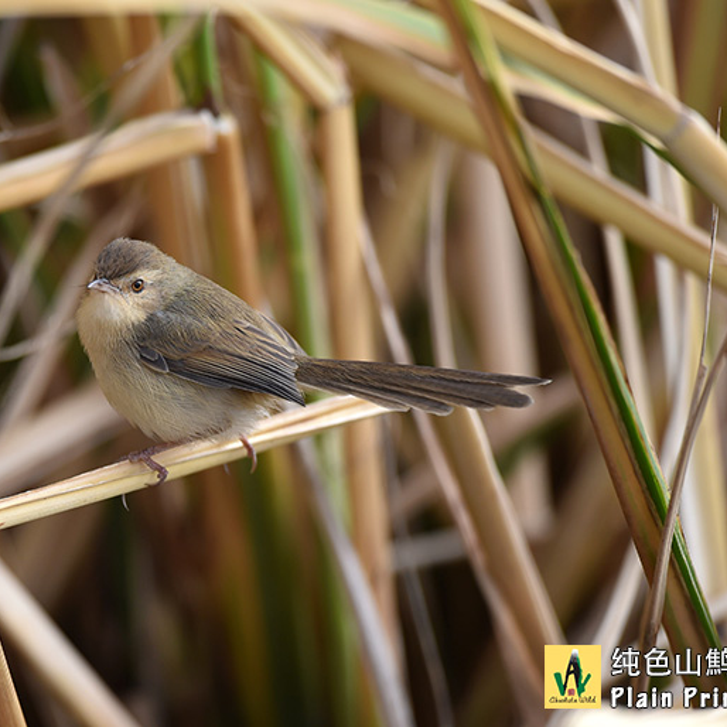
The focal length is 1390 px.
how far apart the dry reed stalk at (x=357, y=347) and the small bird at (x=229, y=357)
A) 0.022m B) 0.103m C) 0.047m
C
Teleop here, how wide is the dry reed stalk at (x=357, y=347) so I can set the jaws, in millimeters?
11mm
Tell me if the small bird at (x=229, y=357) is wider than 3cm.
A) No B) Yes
B
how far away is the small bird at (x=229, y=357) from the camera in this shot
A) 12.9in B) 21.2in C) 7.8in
A
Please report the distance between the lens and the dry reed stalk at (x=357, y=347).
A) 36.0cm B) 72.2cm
A
